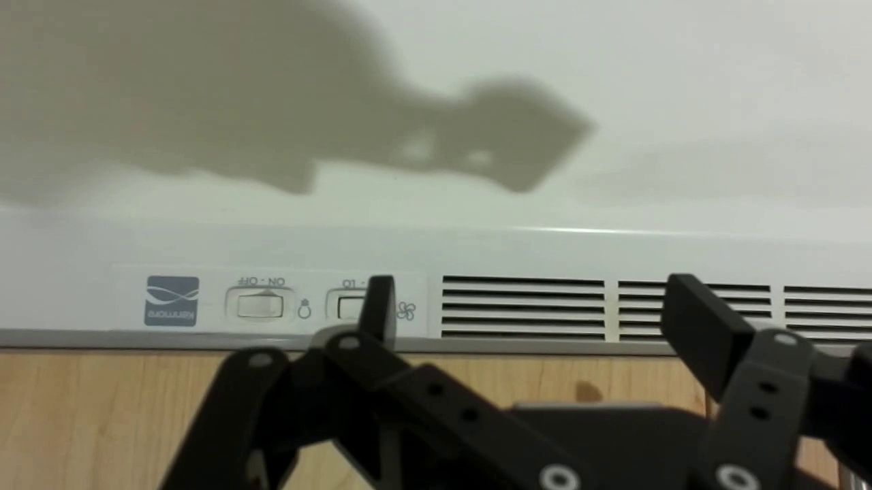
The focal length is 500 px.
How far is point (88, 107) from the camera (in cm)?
21.7
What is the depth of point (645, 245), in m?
0.25
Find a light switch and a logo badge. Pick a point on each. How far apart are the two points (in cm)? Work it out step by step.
Light switch: at (259, 305), depth ≈ 23.3 cm
Logo badge: at (170, 301), depth ≈ 23.0 cm
Difference in the image plane ≈ 4.0 cm
Depth difference = 23.3 - 23.0 = 0.3 cm
Total distance = sqrt(difference in the image plane^2 + depth difference^2) = sqrt(4.0^2 + 0.3^2) = 4.0 cm
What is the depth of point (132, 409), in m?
0.21
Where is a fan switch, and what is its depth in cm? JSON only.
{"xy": [349, 307], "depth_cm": 23.8}
